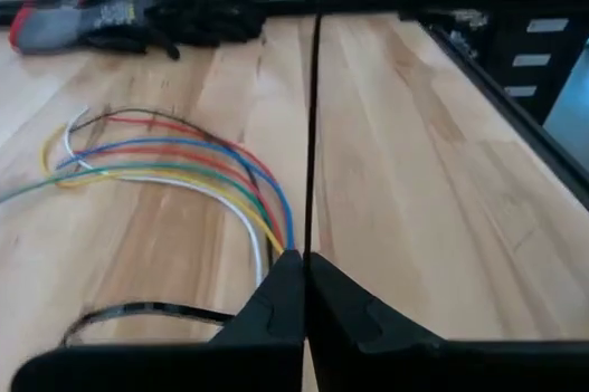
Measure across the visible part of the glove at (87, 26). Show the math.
Real size ≈ 16.3 cm
Opposite edges: (13, 24), (157, 29)
Size in the image = √((157 - 13)² + (29 - 24)²) = 144 px
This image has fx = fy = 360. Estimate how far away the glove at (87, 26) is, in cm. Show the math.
Depth = focal length · real size / size in the image = 360 · 16.3 / 144 = 40.8 cm
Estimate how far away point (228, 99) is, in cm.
30.1
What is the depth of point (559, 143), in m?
0.235
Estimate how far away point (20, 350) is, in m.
0.145
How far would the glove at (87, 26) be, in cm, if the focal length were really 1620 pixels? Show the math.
Depth = focal length · real size / size in the image = 1620 · 16.3 / 144 = 183.4 cm
